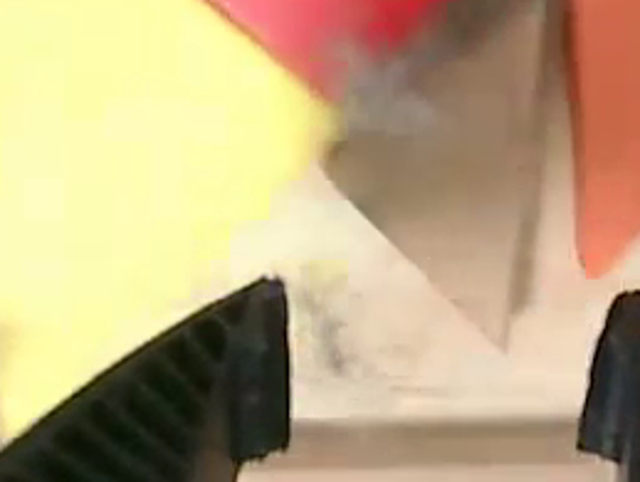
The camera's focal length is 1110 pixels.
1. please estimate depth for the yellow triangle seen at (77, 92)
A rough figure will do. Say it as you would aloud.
fourteen centimetres
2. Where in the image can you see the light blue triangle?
not in frame
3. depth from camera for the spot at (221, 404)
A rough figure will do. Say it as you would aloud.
eleven centimetres
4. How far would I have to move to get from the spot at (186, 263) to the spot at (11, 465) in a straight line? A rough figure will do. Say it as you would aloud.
five centimetres
